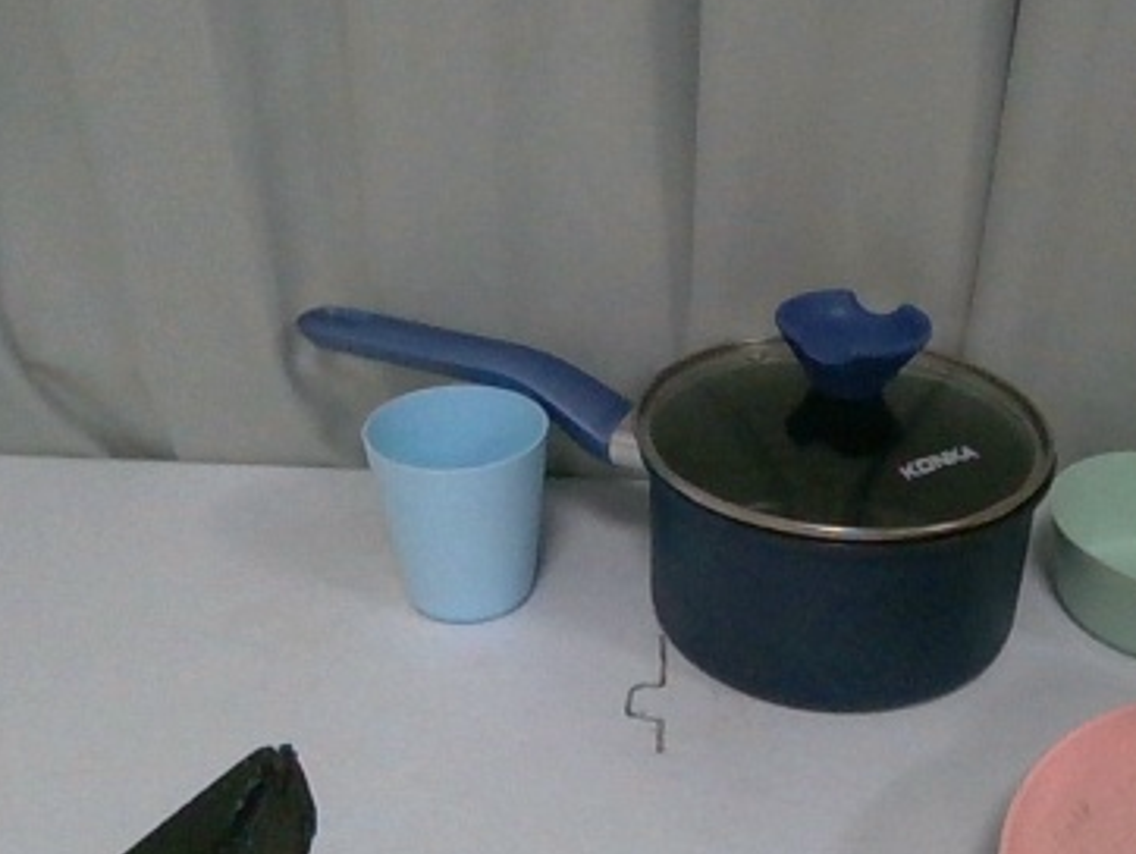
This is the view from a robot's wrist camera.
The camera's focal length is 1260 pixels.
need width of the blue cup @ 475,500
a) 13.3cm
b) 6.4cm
b)

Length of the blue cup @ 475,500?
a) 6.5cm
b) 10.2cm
b)

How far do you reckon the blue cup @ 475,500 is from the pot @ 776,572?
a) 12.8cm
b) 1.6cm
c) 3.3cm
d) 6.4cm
a)

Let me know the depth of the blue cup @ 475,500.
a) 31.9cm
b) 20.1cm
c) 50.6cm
c)

